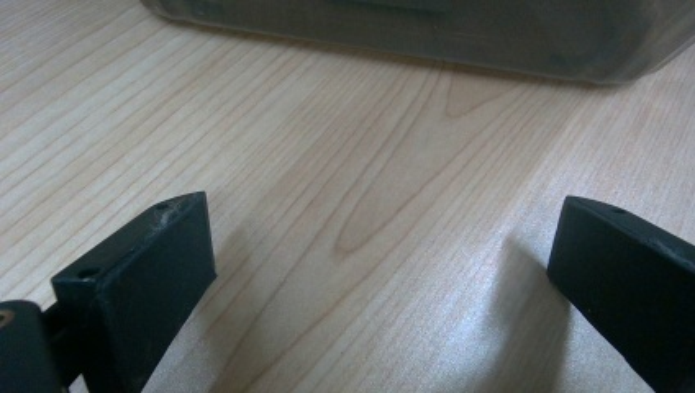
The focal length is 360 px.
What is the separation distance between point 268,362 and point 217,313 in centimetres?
1.8

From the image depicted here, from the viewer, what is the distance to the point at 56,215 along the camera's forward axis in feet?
0.338

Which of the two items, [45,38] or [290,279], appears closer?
[290,279]

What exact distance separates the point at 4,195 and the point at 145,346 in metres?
0.083

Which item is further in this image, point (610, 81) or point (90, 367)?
point (610, 81)

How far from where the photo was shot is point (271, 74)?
126mm

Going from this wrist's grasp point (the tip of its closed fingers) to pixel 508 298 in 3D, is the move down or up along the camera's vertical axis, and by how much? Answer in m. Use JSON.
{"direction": "down", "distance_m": 0.020}

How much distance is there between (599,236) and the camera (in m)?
0.073

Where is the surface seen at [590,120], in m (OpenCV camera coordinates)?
(0.082, -0.026, 0.119)

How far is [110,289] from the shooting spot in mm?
56

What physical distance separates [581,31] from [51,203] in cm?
16.5

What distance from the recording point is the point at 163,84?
0.407ft

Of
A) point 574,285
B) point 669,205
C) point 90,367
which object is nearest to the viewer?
point 90,367

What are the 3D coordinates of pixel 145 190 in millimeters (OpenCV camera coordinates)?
(-61, -2, 106)

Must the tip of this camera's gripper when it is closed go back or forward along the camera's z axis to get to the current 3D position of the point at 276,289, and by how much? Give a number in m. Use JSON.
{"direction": "back", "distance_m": 0.019}

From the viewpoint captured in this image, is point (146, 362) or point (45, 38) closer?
point (146, 362)

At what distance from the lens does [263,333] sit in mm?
90

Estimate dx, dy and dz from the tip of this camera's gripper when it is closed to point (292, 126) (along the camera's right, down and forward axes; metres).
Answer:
(-0.028, -0.030, 0.003)

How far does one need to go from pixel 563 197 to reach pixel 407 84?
62mm

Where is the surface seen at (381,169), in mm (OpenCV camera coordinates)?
(10, -8, 110)

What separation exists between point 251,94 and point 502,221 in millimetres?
91

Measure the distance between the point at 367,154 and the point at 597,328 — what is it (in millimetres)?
73

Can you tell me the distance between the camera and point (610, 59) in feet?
0.356

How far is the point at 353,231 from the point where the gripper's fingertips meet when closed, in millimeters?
15

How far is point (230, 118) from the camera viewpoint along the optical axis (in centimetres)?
11.8

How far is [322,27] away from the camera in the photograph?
0.125 m

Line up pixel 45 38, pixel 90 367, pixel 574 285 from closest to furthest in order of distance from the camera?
pixel 90 367
pixel 574 285
pixel 45 38
